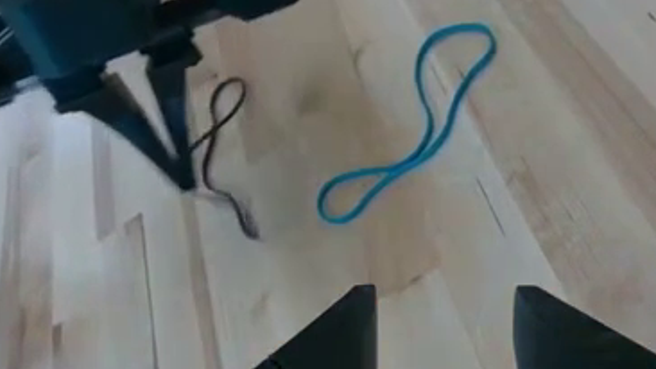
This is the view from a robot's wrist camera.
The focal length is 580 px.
How far back from the lens is the surface at (520, 151)?
Options: 48 cm | 27 cm
=> 27 cm
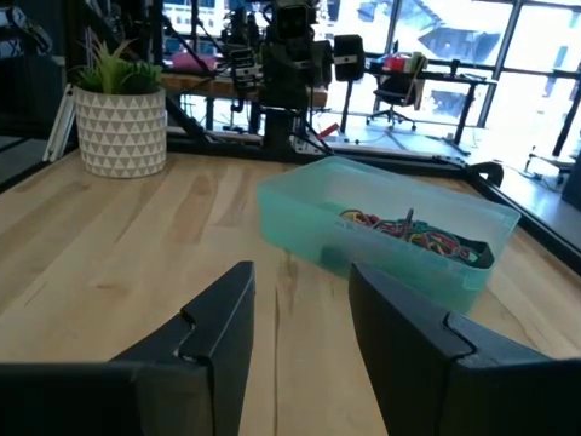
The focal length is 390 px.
How far back from the lens is the surface at (230, 210)?
Options: 76 cm | 53 cm
=> 53 cm
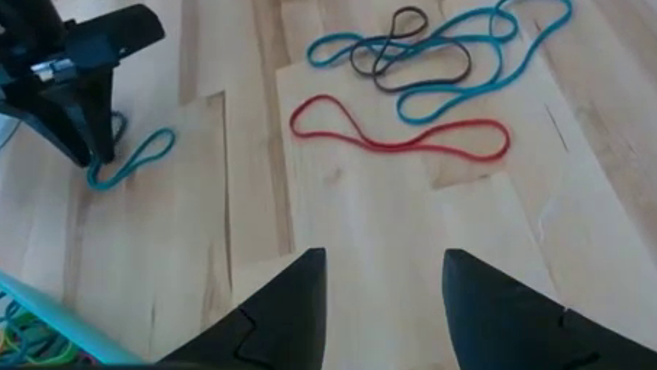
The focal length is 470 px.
How far back from the lens is the surface at (182, 234)?
Options: 91 cm | 32 cm | 54 cm | 153 cm
=> 32 cm
